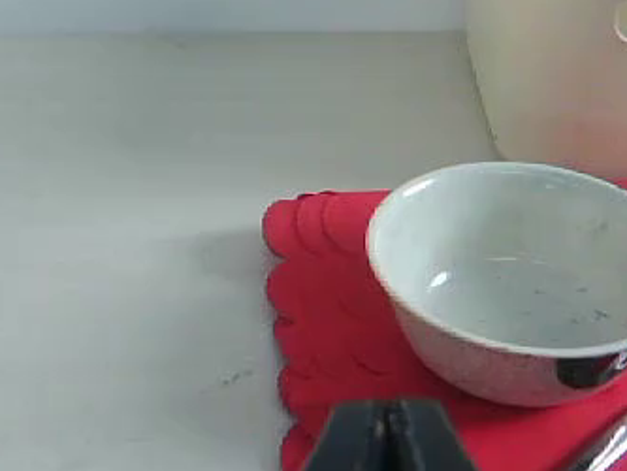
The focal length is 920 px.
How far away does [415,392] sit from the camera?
1.160 ft

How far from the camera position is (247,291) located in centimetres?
42.0

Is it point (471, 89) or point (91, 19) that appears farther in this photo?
point (91, 19)

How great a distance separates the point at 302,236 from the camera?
0.428 metres

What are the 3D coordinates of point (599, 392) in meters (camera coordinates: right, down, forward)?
(0.110, 0.060, 0.351)

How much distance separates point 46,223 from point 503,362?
256mm

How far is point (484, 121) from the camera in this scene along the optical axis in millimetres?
550

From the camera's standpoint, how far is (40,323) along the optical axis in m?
0.404

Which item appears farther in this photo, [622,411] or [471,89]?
[471,89]

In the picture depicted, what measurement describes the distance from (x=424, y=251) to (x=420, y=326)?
71 mm

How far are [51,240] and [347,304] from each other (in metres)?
0.153

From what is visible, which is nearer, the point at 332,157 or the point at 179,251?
the point at 179,251

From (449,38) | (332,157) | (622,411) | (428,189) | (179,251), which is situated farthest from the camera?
(449,38)

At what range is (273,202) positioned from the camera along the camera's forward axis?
1.575ft

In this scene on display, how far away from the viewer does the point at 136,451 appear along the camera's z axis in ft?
1.135

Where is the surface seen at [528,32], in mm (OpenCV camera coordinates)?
(105, -99, 445)

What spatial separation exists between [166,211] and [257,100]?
0.418ft

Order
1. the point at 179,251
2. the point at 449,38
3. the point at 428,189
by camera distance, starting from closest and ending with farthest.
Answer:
the point at 428,189, the point at 179,251, the point at 449,38

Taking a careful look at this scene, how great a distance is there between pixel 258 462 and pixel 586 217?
0.164m

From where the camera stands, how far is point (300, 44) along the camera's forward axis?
64.0cm

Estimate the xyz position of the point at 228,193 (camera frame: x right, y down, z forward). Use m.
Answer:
(-0.044, -0.022, 0.487)

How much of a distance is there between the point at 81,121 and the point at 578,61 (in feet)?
0.938

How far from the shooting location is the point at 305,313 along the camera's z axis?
39.5 cm
